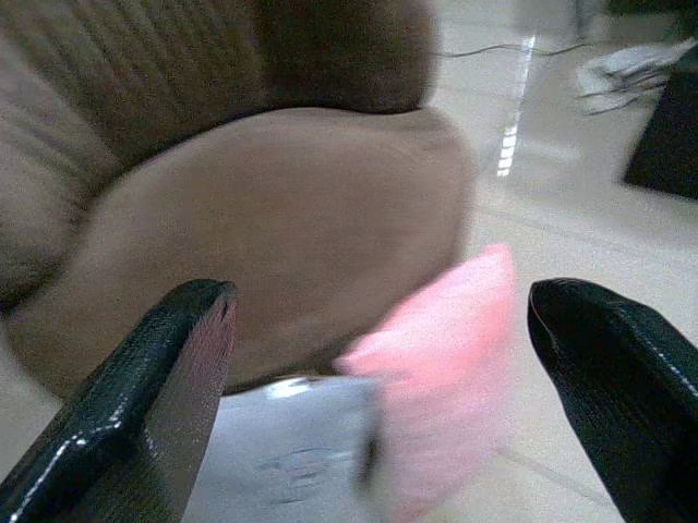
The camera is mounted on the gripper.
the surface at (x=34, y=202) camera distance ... 603 millimeters.
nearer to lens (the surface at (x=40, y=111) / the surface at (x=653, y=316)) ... The surface at (x=653, y=316).
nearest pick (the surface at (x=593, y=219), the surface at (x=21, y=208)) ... The surface at (x=21, y=208).
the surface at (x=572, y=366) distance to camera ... 88 millimeters.
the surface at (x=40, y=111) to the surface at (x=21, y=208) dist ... 159 millimeters.
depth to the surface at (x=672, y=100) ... 937 millimeters.
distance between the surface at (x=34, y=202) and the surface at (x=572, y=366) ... 705 millimeters.
